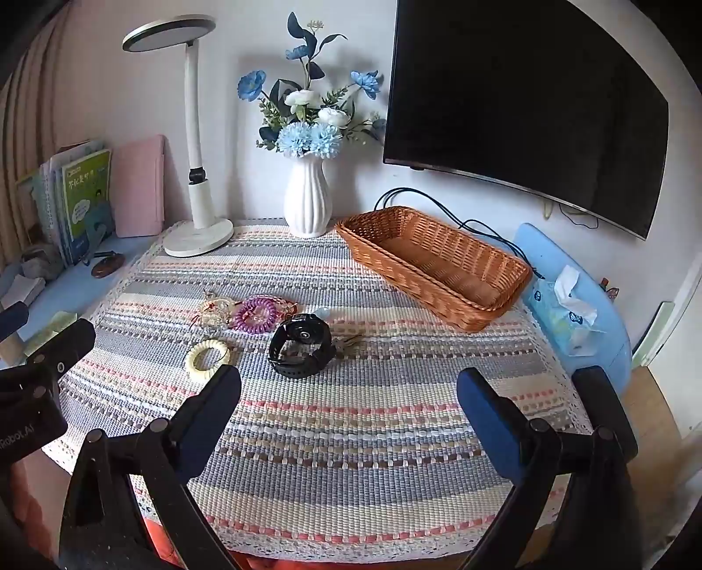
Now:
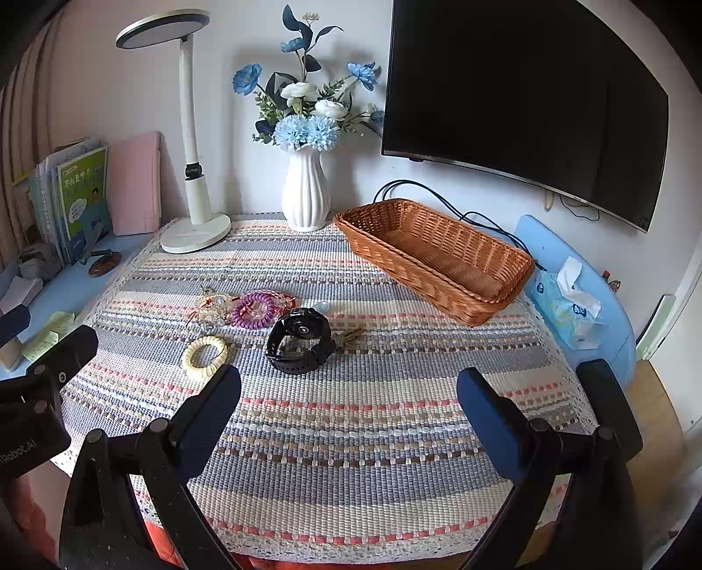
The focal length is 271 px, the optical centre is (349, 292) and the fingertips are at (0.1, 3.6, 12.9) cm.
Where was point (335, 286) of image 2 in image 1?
[336, 292]
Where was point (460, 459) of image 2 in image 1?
[456, 462]
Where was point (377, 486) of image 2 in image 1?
[375, 487]
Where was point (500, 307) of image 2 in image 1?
[497, 315]
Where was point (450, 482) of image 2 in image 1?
[446, 485]
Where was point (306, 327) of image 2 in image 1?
[308, 333]
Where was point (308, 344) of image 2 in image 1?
[309, 349]
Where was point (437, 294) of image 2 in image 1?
[435, 302]
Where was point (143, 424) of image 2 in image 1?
[145, 424]
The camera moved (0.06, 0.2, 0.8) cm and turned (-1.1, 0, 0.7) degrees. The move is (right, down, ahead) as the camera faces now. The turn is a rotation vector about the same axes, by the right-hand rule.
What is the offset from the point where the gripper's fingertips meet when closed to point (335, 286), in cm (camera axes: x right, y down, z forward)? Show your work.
Match in image 1: (336, 292)
Lens distortion: small
Corrected for the turn = (336, 292) rotated by (1.1, 0, -0.7) degrees = (336, 287)
Parallax in x = 336 − 335 = 1 px, too small to triangulate
Depth by eye ≈ 37.8 cm
Right of the camera = (x − centre x) × depth ÷ focal length = (335 − 349) × 37.8 ÷ 271 = -2.0 cm
Down from the camera = (y − centre y) × depth ÷ focal length = (286 − 292) × 37.8 ÷ 271 = -0.8 cm
Offset = (right, down, depth) − fingertips = (-2.0, -0.8, 37.8) − (0.1, 3.6, 12.9) = (-2.1, -4.4, 24.9) cm
Between the fingers? no
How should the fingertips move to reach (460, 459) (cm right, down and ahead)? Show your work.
Match in image 1: (456, 462)
Lens distortion: too large to triangulate
Depth by eye ≈ 18.9 cm
Right of the camera ≈ 9.7 cm
Down from the camera ≈ 14.6 cm
Offset = (right, down, depth) − fingertips = (9.7, 14.6, 18.9) − (0.1, 3.6, 12.9) = (9.6, 11.0, 6.0) cm
Between the fingers? no
